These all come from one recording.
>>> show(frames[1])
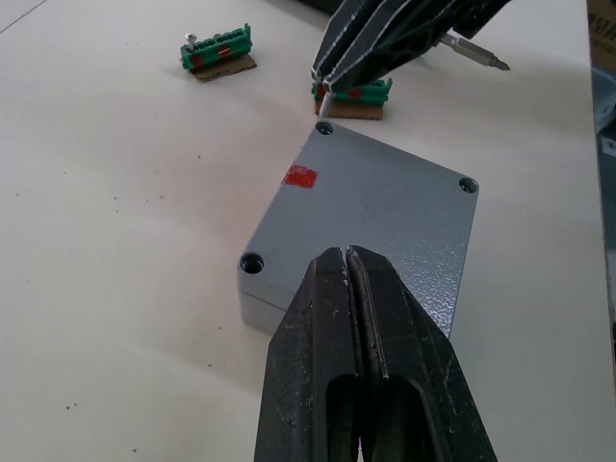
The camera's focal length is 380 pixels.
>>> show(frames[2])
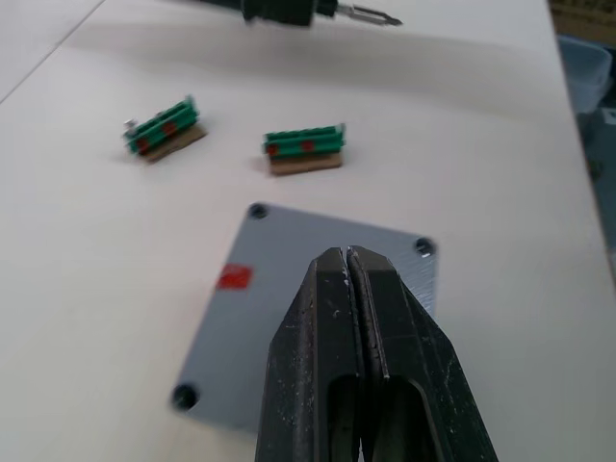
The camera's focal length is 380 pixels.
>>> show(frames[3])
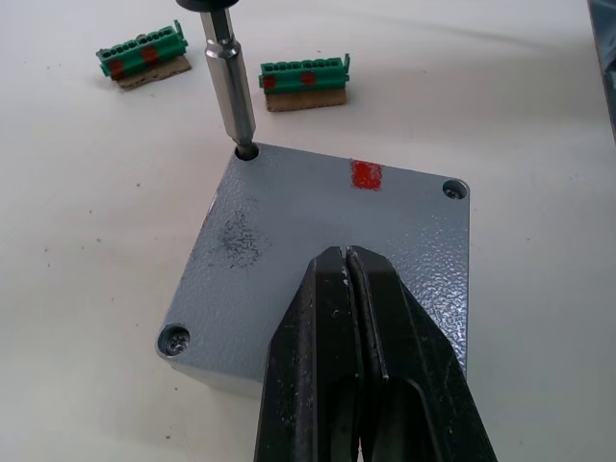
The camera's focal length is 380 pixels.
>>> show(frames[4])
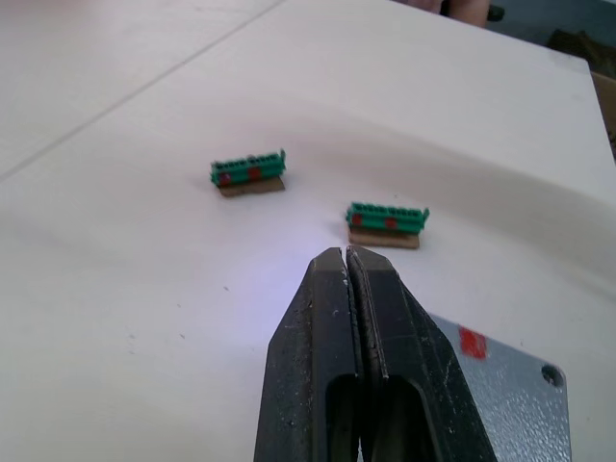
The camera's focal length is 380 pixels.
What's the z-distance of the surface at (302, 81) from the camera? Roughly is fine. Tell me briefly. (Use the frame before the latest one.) Its depth is about 201 mm.
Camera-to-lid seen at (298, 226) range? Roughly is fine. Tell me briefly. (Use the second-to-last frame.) It's roughly 108 mm from the lens.
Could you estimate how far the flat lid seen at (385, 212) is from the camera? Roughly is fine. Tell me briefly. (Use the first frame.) About 143 mm from the camera.
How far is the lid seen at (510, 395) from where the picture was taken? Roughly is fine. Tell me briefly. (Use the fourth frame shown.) 125 mm.
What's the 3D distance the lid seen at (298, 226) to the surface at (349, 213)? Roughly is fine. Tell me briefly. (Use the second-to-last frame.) roughly 16 mm
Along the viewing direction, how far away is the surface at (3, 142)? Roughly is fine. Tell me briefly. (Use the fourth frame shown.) Somewhere near 243 mm.
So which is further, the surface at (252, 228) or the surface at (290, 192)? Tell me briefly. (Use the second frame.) The surface at (290, 192) is further.
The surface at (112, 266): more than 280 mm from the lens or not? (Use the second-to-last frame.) No.
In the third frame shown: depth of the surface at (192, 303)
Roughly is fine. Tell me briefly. It's 97 mm away.
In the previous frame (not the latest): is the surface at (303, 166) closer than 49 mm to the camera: No.
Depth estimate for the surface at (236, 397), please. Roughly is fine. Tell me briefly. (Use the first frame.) Roughly 153 mm from the viewpoint.
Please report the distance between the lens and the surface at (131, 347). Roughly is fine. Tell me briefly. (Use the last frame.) I'd say 168 mm.
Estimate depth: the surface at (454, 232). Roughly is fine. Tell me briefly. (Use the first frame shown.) I'd estimate 142 mm.
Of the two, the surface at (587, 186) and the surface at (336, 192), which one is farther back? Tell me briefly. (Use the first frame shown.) It would be the surface at (587, 186).
